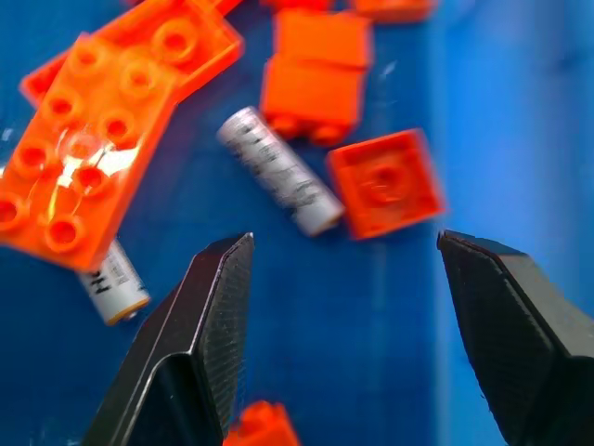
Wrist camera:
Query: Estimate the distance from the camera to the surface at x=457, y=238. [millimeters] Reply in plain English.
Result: Roughly 94 millimeters from the viewpoint.
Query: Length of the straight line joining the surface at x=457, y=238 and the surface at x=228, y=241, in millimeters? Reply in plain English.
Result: That's roughly 59 millimeters.
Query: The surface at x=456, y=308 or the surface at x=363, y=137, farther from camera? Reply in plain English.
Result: The surface at x=363, y=137, by depth.
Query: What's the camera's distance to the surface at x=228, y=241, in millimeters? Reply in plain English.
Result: Roughly 96 millimeters from the viewpoint.
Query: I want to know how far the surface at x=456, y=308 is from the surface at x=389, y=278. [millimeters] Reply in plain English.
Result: 33 millimeters or so.
